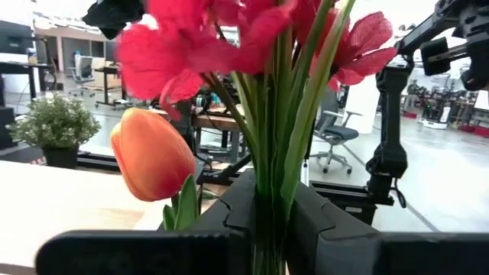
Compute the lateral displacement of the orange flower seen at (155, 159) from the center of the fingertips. Left 4.6 cm
